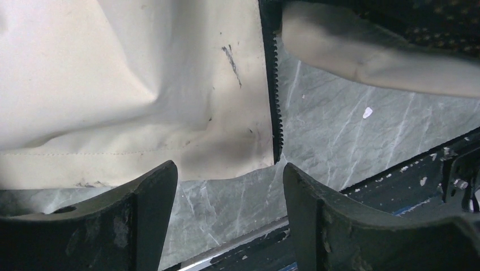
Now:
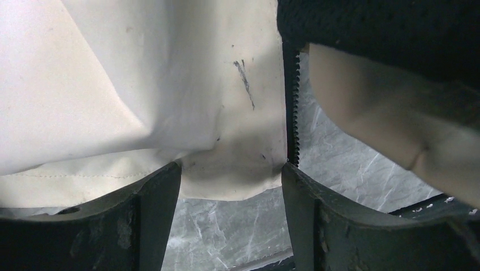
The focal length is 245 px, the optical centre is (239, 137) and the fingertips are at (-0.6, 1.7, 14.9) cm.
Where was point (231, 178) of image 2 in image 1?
[223, 155]
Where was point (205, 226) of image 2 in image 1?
[197, 202]
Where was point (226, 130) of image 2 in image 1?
[217, 110]
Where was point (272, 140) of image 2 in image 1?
[258, 116]
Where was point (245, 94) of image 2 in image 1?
[233, 74]
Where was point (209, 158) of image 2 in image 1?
[202, 137]
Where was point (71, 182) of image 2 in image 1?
[72, 160]
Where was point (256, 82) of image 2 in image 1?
[241, 63]
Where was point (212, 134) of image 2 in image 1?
[205, 113]
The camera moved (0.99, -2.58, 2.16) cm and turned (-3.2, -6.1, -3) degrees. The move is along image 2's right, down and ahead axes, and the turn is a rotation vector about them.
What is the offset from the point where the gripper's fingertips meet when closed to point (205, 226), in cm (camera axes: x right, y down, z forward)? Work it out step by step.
Same point in image 1: (197, 202)
Lens distortion: small
Corrected for the turn = (197, 202) rotated by (3.2, 6.1, 3) degrees = (221, 185)
Parallax in y = 185 − 226 = -41 px
Pixels from centre = 185 − 137 = 48 px
Depth = (focal length × move down − pixels from centre × move ahead) ÷ parallax = (245 × (-2.58) − 48 × 2.16) ÷ (-41) = (-632.1 − 103.68) ÷ (-41) = -735.78 ÷ (-41) = 17.9 cm
Right of the camera = (x − centre x) × depth ÷ focal length = (205 − 239) × 17.9 ÷ 245 = -2.5 cm
Down from the camera = (y − centre y) × depth ÷ focal length = (226 − 137) × 17.9 ÷ 245 = 6.5 cm
Offset = (right, down, depth) − fingertips = (-2.5, 6.5, 17.9) − (-0.6, 1.7, 14.9) = (-1.9, 4.8, 3.0) cm
Between the fingers? no
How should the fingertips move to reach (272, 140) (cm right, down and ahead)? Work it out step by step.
Same point in image 1: (258, 116)
Lens distortion: small
Corrected for the turn = (258, 116) rotated by (3.2, 6.1, 3) degrees = (286, 103)
Parallax in y = 103 − 140 = -37 px
Pixels from centre = 103 − 137 = -34 px
Depth = (focal length × move down − pixels from centre × move ahead) ÷ parallax = (245 × (-2.58) − (-34) × 2.16) ÷ (-37) = (-632.1 − (-73.44)) ÷ (-37) = -558.66 ÷ (-37) = 15.1 cm
Right of the camera = (x − centre x) × depth ÷ focal length = (272 − 239) × 15.1 ÷ 245 = 2.0 cm
Down from the camera = (y − centre y) × depth ÷ focal length = (140 − 137) × 15.1 ÷ 245 = 0.2 cm
Offset = (right, down, depth) − fingertips = (2.0, 0.2, 15.1) − (-0.6, 1.7, 14.9) = (2.6, -1.5, 0.2) cm
Between the fingers? maybe
